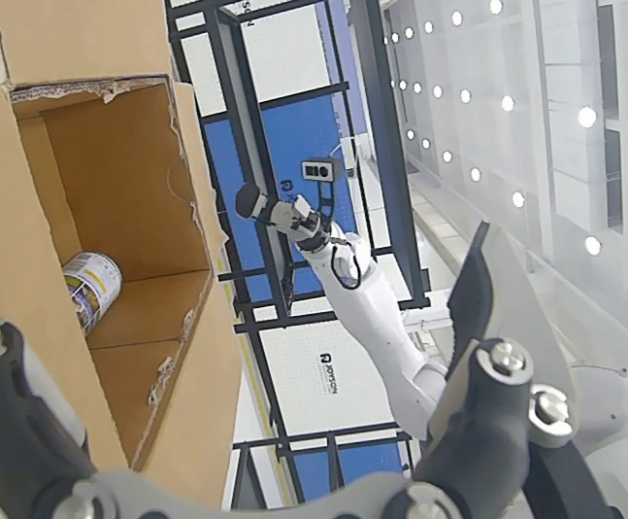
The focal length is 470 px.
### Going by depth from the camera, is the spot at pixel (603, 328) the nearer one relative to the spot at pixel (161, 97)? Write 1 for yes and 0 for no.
0

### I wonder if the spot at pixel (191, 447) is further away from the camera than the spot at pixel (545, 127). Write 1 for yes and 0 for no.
0

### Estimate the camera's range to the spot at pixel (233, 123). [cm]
102.3 cm

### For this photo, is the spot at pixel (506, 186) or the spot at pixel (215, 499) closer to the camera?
the spot at pixel (215, 499)

